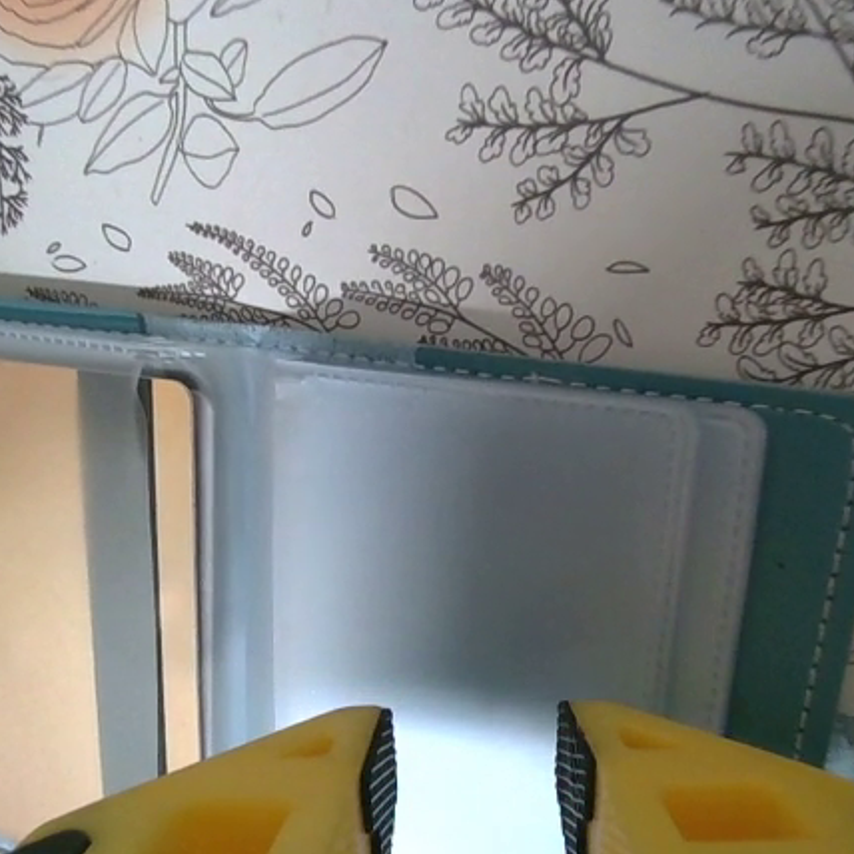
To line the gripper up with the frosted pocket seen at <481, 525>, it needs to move 1 millimeter to the right.
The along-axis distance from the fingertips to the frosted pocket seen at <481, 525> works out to 20 millimeters.
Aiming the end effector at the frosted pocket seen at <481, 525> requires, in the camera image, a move up.
